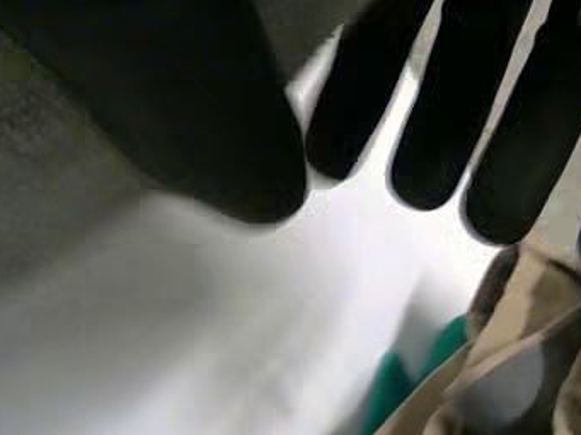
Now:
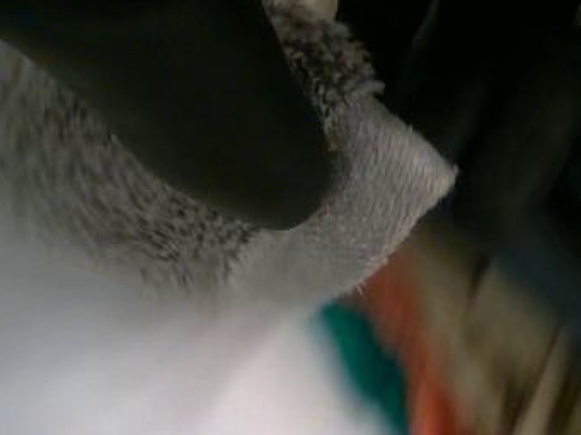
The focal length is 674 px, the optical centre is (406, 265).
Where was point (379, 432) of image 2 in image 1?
out of view
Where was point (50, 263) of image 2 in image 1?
out of view
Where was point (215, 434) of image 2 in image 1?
out of view
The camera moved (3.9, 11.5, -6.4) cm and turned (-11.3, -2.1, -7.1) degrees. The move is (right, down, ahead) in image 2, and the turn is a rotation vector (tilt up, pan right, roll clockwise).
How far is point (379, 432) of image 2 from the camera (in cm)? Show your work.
Match in image 1: out of view, so can't triangulate
Estimated depth ~ 31.1 cm
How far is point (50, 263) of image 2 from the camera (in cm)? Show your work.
Match in image 1: out of view, so can't triangulate
Estimated depth ~ 19.5 cm
